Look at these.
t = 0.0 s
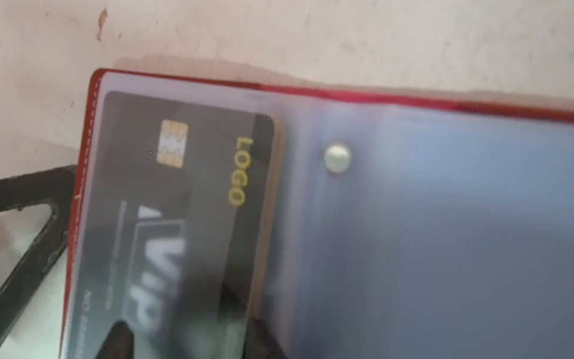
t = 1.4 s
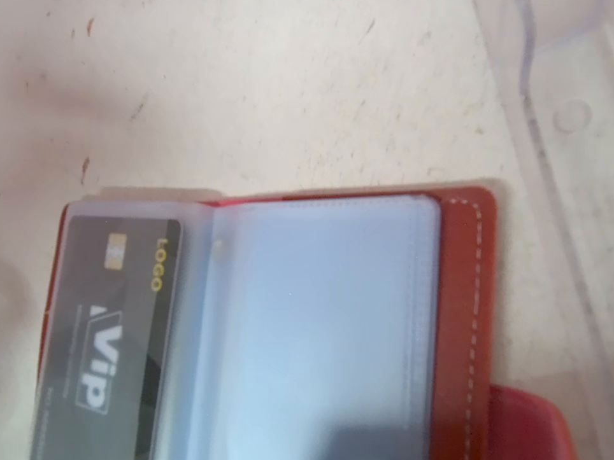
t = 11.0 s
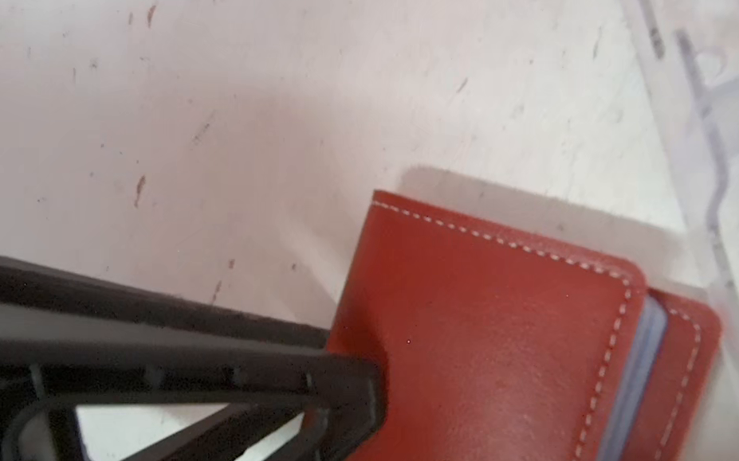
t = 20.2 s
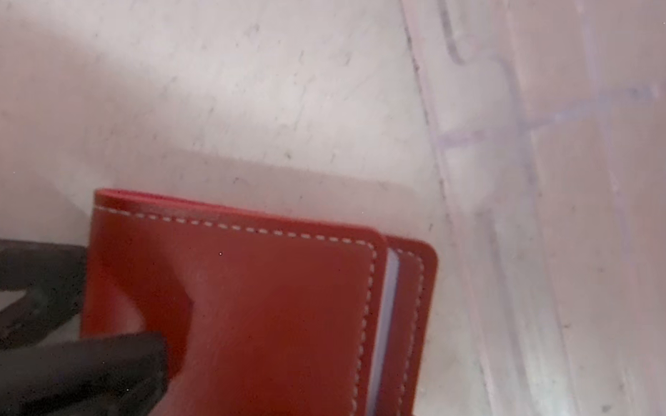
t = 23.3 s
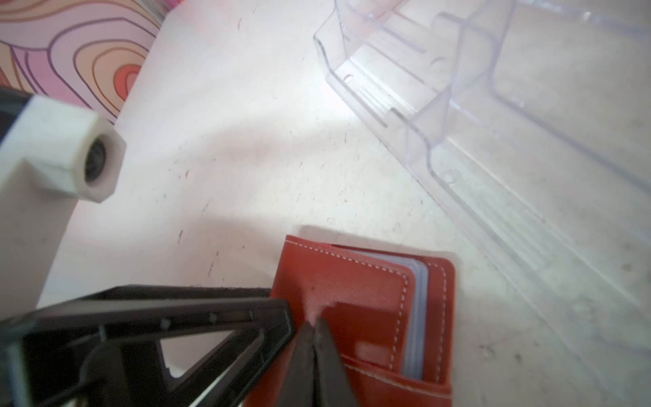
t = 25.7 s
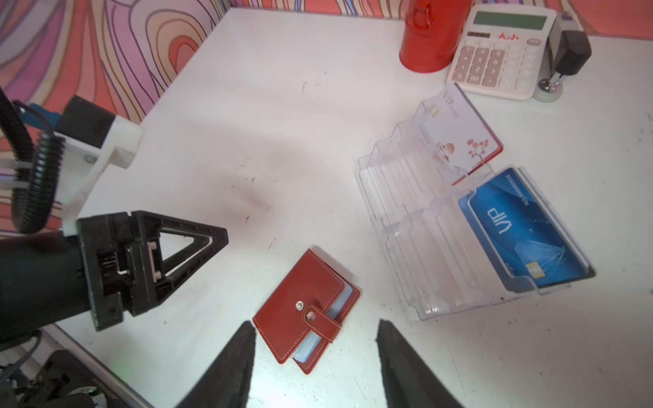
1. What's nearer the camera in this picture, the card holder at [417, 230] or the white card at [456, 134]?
The white card.
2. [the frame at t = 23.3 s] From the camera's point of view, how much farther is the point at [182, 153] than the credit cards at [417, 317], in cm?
16.5 cm.
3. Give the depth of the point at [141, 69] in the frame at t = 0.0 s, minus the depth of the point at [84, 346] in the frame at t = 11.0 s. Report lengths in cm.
3.7 cm.
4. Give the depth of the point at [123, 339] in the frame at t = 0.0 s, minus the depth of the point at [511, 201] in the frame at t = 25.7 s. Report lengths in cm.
-10.7 cm.
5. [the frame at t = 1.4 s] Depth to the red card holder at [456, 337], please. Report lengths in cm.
9.1 cm.
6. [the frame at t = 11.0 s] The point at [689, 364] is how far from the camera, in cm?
8.8 cm.
